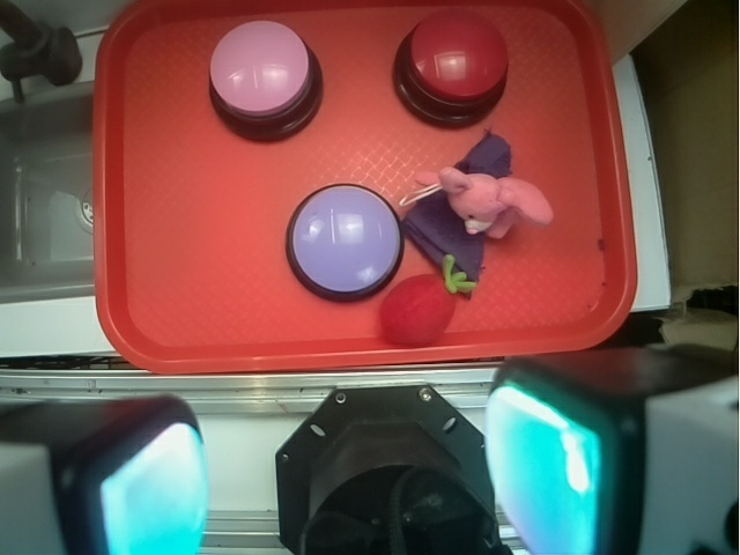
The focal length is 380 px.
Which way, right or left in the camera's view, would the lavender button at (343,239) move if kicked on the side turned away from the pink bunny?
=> right
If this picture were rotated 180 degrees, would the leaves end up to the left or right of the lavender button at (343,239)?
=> left
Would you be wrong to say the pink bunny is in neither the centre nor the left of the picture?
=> no
